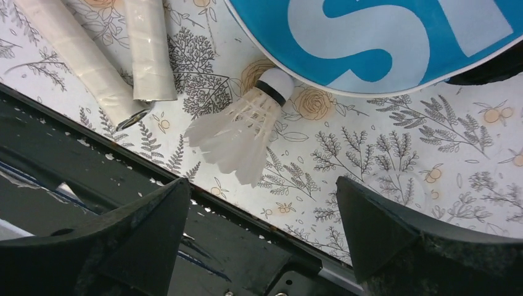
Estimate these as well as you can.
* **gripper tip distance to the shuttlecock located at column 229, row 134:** 4 cm
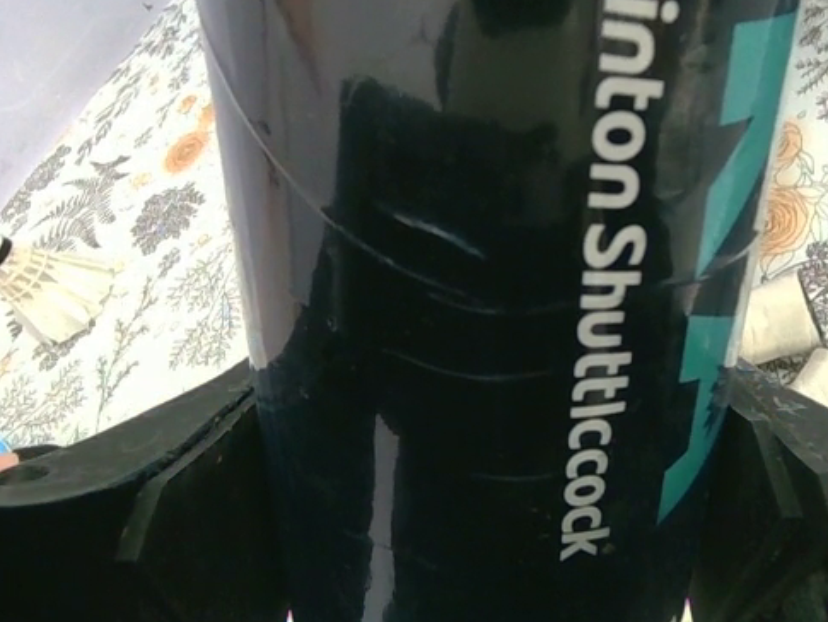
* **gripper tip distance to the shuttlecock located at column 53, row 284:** 42 cm
